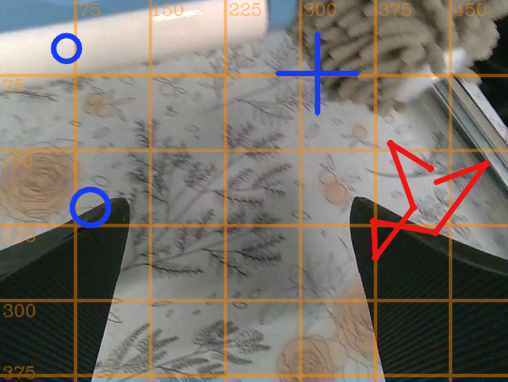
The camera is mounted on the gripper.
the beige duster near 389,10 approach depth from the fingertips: 3.6 inches
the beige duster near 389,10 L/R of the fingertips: right
